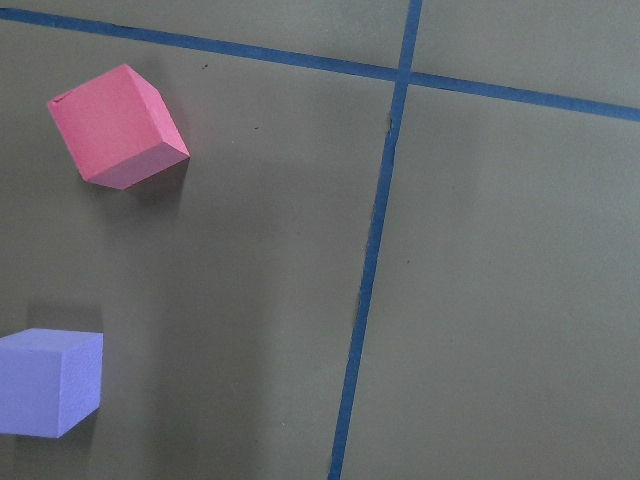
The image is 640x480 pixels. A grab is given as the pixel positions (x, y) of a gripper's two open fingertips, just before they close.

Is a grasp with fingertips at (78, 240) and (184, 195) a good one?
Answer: No

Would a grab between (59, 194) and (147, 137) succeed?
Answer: No

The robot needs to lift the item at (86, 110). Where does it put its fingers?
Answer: [[137, 190], [154, 70]]

